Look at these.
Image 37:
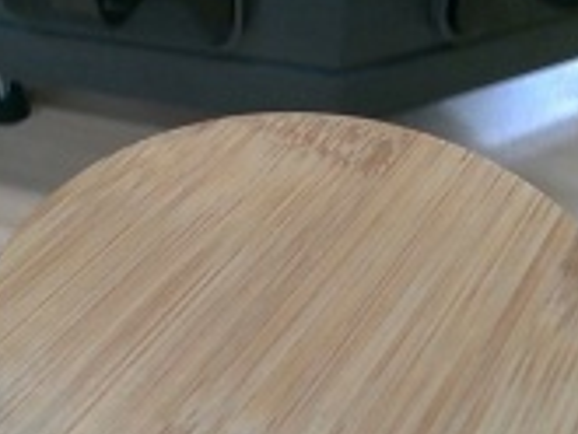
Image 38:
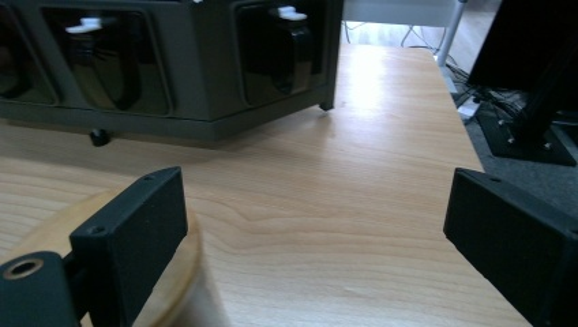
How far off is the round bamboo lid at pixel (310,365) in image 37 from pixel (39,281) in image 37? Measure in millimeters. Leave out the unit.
29

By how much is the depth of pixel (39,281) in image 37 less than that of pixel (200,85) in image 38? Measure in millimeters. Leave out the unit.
147

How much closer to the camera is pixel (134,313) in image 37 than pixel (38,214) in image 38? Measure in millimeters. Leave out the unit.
151

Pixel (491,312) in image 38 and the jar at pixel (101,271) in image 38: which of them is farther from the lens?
pixel (491,312) in image 38

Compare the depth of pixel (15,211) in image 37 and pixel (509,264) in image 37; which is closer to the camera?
pixel (509,264) in image 37

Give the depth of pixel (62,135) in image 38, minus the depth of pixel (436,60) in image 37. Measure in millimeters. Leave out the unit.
59

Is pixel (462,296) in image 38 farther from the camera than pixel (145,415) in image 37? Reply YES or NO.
YES.

